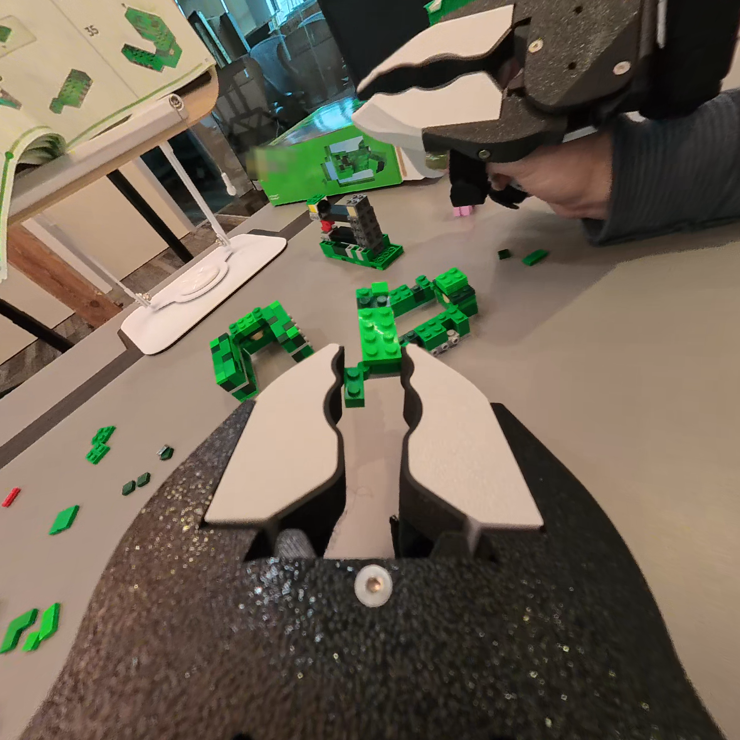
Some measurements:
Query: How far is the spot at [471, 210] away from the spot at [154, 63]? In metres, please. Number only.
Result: 0.350
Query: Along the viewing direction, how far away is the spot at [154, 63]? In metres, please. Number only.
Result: 0.312
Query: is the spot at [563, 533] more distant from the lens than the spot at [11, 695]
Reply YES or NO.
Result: NO
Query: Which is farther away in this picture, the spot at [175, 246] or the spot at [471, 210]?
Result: spot at [175, 246]
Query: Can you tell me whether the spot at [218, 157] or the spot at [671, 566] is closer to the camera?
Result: spot at [671, 566]
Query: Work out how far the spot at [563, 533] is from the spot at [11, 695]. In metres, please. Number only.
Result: 0.284
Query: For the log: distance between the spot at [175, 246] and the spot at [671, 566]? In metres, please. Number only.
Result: 1.662
